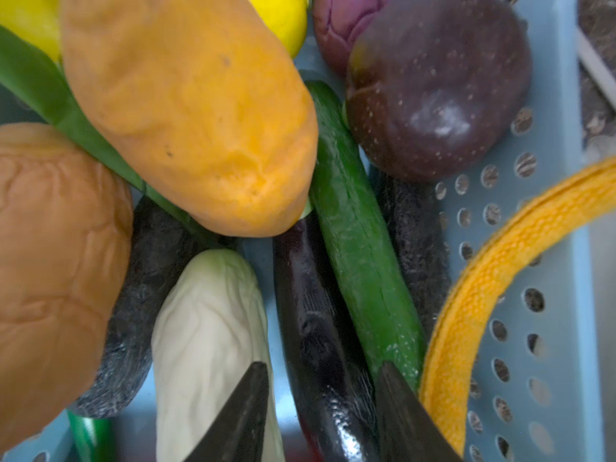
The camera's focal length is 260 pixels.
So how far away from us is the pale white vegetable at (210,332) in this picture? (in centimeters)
About 9.1 cm.
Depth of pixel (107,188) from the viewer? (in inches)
Pixel (107,188) sits about 3.4 in away.
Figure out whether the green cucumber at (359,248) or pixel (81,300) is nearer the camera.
Pixel (81,300) is in front.
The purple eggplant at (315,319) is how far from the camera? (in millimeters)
105 mm, roughly.
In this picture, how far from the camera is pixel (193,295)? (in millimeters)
The depth is 96 mm.
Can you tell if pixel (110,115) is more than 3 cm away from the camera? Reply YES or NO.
YES
